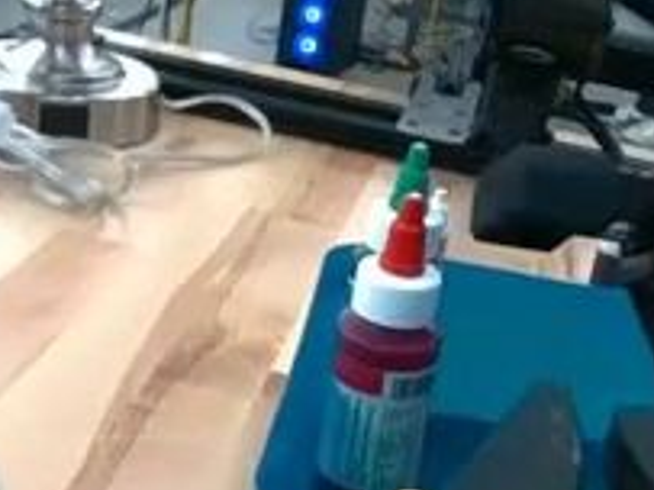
(1) Taking 1 metre as the threshold, is the surface at [88, 224] beyond it from the camera?
Solution: nope
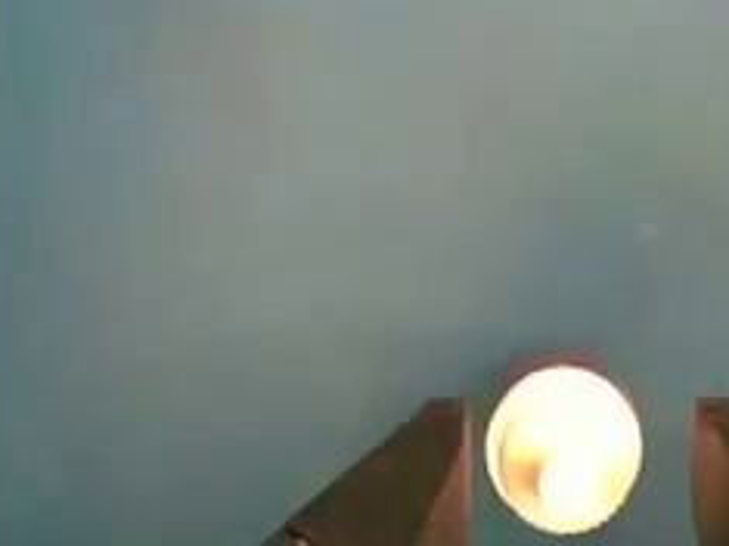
(2) Taking 0.08 metres as the threshold, is the surface at [20, 100] beyond it from the camera?
Solution: yep
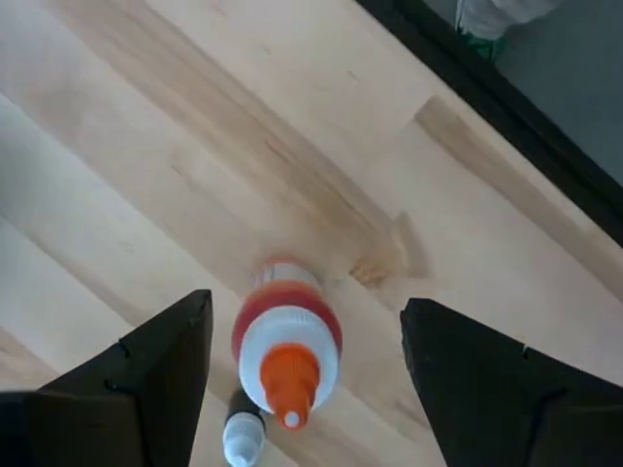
(3) Taking 0.35 metres as the threshold, is the surface at [20, 309] beyond it from the camera?
Solution: nope
